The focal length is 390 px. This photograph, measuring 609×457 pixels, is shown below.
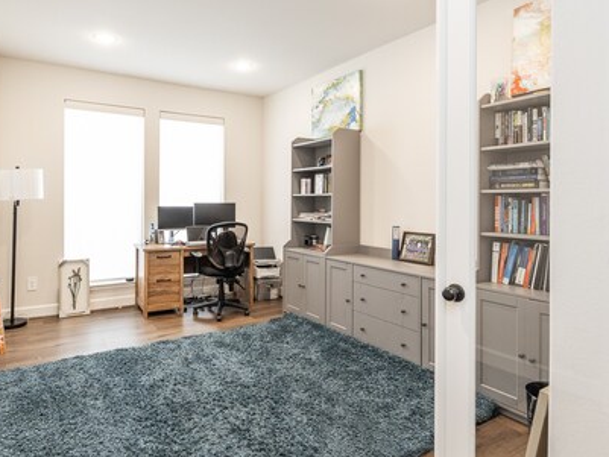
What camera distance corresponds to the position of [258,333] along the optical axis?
12.0ft

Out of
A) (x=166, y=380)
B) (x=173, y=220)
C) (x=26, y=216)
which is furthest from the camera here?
(x=173, y=220)

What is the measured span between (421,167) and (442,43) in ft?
7.02

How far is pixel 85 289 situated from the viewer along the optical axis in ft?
13.2

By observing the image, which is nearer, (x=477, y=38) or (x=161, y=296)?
(x=477, y=38)

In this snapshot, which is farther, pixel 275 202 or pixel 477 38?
pixel 275 202

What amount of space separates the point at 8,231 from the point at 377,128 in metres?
3.93

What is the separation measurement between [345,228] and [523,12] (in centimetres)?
285

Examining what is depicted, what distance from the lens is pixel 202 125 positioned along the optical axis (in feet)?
16.1

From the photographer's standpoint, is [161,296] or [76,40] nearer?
[76,40]

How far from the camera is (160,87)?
4.49 meters

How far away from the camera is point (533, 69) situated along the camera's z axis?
1362mm

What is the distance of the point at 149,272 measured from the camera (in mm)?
4009

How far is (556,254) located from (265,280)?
12.7 ft

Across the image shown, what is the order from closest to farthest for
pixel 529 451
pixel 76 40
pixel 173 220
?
pixel 529 451
pixel 76 40
pixel 173 220

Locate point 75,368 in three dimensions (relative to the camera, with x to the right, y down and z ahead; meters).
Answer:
(-1.67, 1.01, 2.67)

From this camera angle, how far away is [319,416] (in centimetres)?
230

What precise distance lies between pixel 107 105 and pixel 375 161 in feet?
10.1

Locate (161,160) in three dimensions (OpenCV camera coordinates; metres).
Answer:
(-1.81, -0.86, 4.59)

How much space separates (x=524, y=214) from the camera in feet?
4.64

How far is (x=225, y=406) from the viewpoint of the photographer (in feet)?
7.61

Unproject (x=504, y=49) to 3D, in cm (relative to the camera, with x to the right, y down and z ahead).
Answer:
(70, -65, 148)

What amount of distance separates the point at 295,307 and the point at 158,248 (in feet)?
5.27
